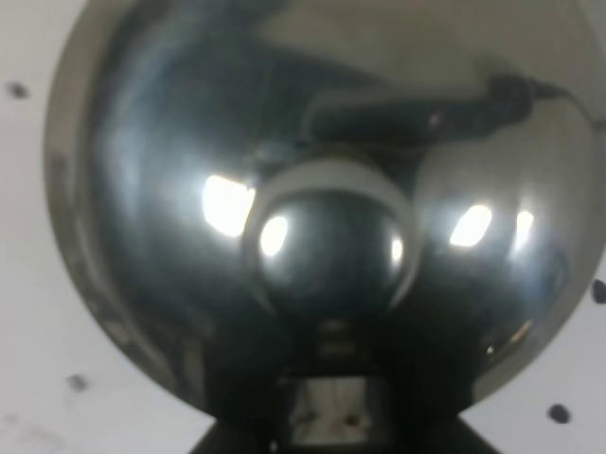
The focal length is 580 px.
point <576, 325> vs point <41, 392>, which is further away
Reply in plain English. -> Point <41, 392> is farther.
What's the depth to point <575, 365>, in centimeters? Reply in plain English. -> It's about 28.0cm away.
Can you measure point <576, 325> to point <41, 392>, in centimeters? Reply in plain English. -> I'd say 28.5cm.
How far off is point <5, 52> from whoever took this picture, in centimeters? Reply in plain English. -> Estimated at 32.0cm.
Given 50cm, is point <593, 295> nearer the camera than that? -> Yep.
